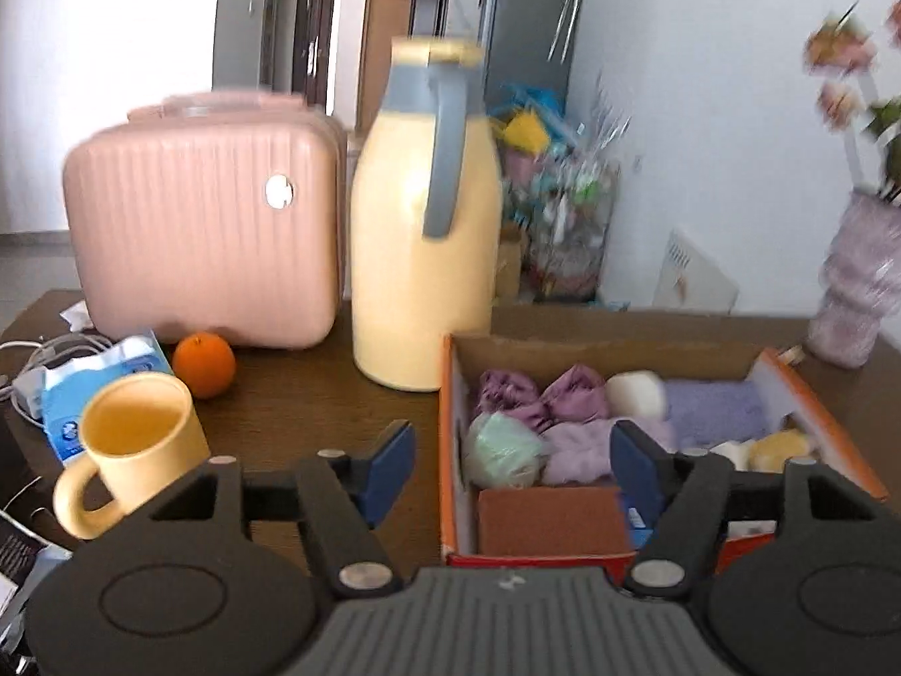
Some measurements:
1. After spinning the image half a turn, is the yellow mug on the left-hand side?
no
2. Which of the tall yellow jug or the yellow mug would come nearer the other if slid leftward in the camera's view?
the tall yellow jug
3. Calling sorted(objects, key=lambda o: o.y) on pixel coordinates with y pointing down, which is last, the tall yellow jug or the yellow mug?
the yellow mug
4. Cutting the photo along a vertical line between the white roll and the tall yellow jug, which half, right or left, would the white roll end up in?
right
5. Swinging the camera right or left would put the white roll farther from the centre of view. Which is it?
left
